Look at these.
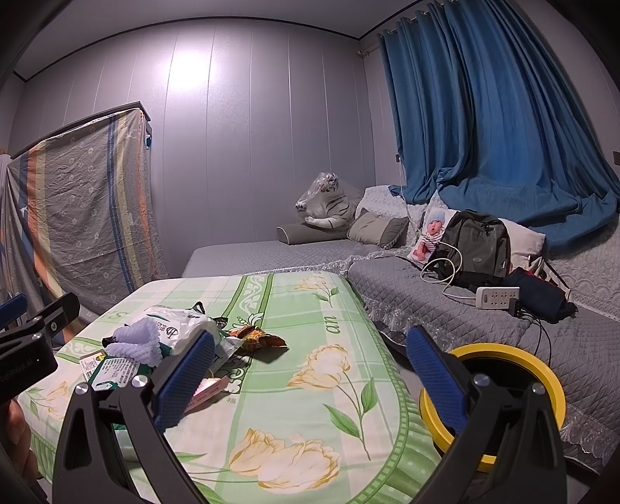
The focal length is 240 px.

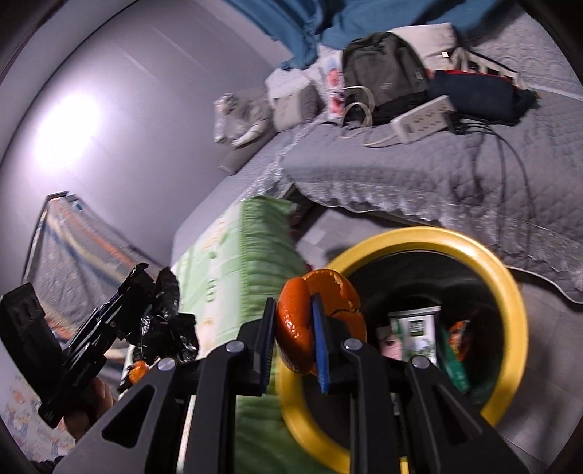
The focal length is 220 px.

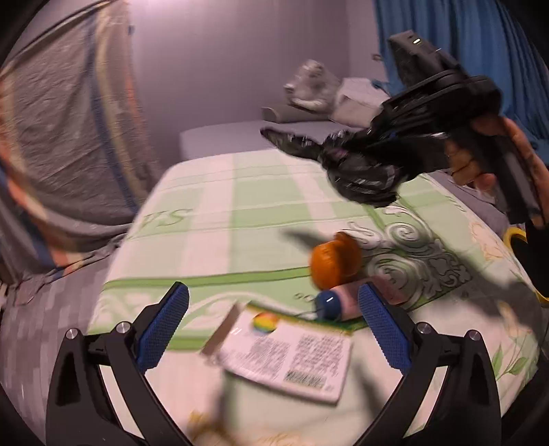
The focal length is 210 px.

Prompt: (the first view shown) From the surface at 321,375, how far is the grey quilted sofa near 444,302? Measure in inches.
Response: ~27.0 inches

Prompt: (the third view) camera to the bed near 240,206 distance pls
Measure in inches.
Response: ~13.8 inches

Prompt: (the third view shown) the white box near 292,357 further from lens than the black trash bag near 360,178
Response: no

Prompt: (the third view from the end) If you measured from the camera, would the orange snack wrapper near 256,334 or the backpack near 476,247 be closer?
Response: the orange snack wrapper

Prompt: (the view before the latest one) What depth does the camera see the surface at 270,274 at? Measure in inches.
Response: ~16.6 inches

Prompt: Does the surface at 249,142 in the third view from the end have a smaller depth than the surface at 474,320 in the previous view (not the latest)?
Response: no

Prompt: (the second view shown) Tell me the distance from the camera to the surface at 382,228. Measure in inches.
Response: ~38.7 inches

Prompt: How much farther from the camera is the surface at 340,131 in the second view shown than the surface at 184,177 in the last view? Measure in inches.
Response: 15.6 inches

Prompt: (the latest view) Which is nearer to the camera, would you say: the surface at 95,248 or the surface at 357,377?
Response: the surface at 357,377

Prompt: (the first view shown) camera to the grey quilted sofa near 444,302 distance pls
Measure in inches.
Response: ~31.0 inches

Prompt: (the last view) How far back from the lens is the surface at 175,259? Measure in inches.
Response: ~10.0 inches

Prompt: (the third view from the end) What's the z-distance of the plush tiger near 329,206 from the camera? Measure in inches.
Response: ~83.3 inches

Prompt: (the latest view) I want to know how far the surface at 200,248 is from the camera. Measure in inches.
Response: ~10.7 inches

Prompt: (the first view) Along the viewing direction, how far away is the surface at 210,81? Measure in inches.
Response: ~62.4 inches

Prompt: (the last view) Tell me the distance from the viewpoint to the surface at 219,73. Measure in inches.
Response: ~55.9 inches

